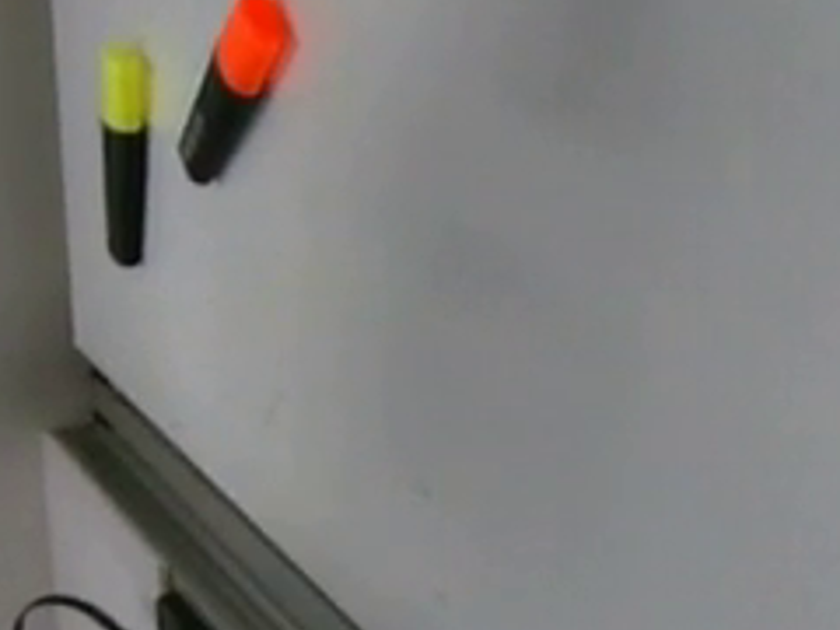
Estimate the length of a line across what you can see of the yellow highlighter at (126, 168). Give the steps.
True span ≈ 10.5 cm
Endpoints: (126, 43), (126, 264)
Span in pixels = 264 - 43 = 221 px
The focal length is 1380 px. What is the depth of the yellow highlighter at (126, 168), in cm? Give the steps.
Depth = focal length · true span / span in pixels = 1380 · 10.5 / 221 = 65.6 cm
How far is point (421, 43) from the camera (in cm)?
43.3
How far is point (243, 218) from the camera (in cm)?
56.9
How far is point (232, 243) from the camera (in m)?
0.584
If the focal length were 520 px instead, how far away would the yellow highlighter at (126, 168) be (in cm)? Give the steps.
Depth = focal length · true span / span in pixels = 520 · 10.5 / 221 = 24.7 cm
